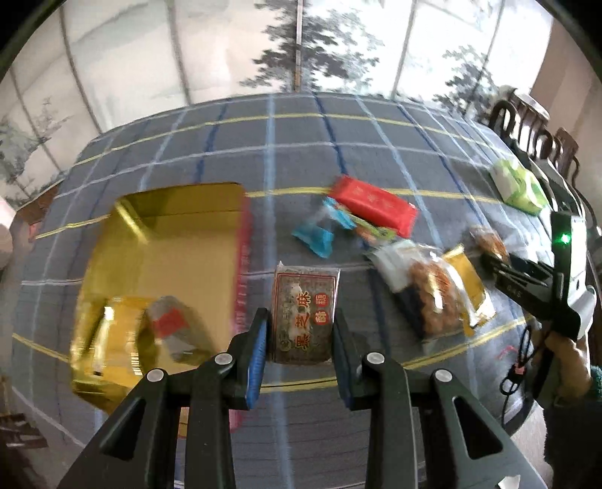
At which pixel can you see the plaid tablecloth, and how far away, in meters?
(301, 151), 0.330 meters

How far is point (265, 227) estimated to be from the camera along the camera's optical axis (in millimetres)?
257

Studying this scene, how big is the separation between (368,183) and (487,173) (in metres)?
0.32

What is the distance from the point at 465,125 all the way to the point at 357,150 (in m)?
0.47

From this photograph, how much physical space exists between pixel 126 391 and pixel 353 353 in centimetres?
23.5

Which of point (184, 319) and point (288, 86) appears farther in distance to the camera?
point (288, 86)

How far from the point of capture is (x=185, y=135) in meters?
0.36

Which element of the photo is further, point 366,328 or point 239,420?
point 366,328

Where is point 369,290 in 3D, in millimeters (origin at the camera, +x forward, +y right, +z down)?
(224, 69, 35)

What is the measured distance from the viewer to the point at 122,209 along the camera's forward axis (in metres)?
0.22

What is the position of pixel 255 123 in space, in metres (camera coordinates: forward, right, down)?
(0.375, -0.083, -0.246)

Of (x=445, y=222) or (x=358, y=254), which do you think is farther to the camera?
(x=445, y=222)

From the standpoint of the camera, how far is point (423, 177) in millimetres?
317

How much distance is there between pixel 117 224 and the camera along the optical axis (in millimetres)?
217

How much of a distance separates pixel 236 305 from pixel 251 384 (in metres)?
0.11

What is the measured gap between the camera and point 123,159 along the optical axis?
33.5 cm

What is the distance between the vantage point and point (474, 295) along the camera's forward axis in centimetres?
19.7

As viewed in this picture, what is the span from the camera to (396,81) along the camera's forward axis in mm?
818
